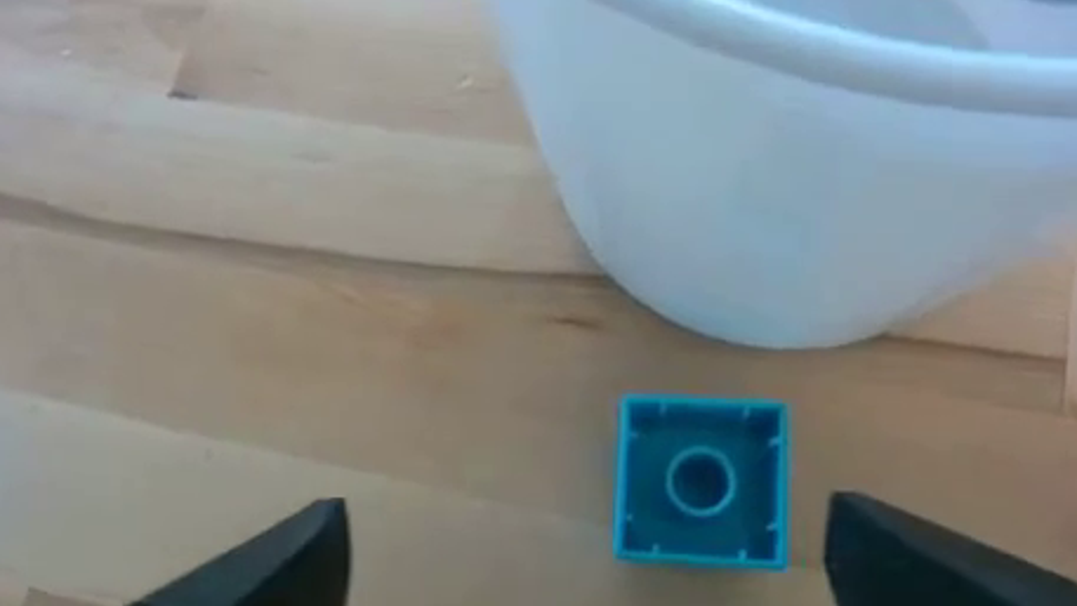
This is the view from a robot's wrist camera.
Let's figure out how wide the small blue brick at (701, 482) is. Approximately 3.3 cm.
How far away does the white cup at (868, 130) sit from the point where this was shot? Approximately 7.5 cm.
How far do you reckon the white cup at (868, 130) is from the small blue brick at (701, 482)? Approximately 8.6 cm.
